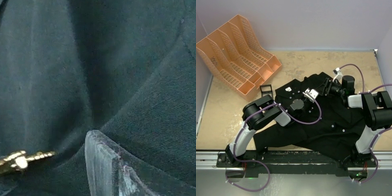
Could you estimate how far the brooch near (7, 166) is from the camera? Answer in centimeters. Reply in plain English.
Estimated at 15.3 centimeters.
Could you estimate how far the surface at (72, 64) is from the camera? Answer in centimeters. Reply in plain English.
Estimated at 17.0 centimeters.
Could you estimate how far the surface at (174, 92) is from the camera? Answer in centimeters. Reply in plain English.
Estimated at 14.7 centimeters.
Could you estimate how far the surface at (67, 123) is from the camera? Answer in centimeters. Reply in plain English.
Estimated at 17.3 centimeters.
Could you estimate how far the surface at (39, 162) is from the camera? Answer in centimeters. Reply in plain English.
Estimated at 17.8 centimeters.
